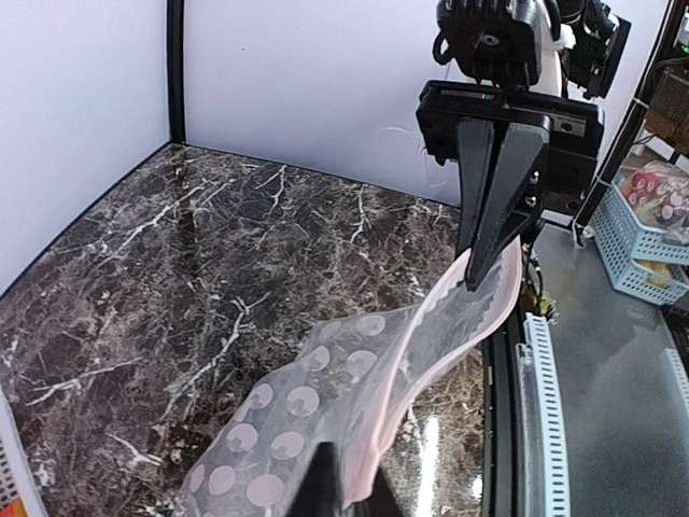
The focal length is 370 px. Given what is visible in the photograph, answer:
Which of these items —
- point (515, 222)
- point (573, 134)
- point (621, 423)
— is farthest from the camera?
point (621, 423)

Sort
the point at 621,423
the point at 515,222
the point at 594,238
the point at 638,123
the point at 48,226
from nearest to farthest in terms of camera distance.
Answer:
1. the point at 515,222
2. the point at 621,423
3. the point at 48,226
4. the point at 638,123
5. the point at 594,238

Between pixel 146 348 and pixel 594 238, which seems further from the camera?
pixel 594 238

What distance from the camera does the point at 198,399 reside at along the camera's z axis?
0.375m

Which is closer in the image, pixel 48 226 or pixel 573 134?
pixel 573 134

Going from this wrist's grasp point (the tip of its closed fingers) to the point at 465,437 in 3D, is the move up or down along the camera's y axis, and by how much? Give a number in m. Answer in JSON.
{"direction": "down", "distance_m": 0.155}

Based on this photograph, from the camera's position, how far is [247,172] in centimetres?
73.1

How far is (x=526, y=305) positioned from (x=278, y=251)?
423 millimetres

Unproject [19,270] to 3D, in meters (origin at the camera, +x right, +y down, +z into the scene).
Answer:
(-0.521, 0.018, 0.455)

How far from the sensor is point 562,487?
1.091 ft

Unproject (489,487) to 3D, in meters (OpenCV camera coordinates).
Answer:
(0.173, 0.254, 0.335)

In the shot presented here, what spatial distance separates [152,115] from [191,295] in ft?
1.666

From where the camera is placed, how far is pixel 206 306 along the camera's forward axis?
0.473 metres

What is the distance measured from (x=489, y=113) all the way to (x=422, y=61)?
58.1cm

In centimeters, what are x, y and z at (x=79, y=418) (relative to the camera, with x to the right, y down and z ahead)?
(-28.9, 17.9, 32.1)

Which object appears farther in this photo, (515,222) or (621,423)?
(621,423)

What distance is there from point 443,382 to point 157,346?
360mm

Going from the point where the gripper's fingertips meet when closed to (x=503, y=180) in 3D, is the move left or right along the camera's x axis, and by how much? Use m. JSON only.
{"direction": "right", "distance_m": 0.073}

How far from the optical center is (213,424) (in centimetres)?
35.8

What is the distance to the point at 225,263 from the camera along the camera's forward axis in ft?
1.757

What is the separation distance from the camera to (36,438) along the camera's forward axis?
28.6cm

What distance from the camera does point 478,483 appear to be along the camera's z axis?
340mm

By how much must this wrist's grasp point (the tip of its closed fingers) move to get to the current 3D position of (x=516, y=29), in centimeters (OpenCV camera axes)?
(5.9, -13.2, 0.6)

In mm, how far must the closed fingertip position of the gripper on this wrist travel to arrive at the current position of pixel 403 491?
310

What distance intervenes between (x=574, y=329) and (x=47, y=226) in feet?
3.054

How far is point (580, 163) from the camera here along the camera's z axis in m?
0.160

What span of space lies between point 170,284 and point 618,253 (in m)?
0.855
